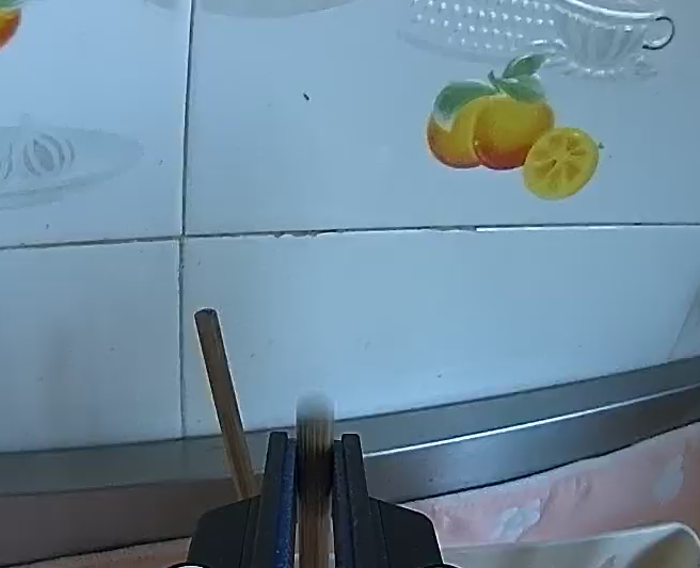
In this image, the depth of the spot at x=384, y=26 is roughly 237 millimetres.
Of the two, the spot at x=511, y=301 and the spot at x=169, y=369, the one nearest the camera is the spot at x=169, y=369.
Measured point to point, the spot at x=301, y=81 and the spot at x=162, y=367 are 138 millimetres apart.
Measured from the camera, the closer of the spot at x=283, y=285 and the spot at x=450, y=350 is the spot at x=283, y=285.
Comparing the spot at x=301, y=81 and the spot at x=162, y=367, the smaller distance from the camera belongs to the spot at x=301, y=81.
A straight line from the spot at x=384, y=26 to the spot at x=283, y=285 would be 116 millimetres long.
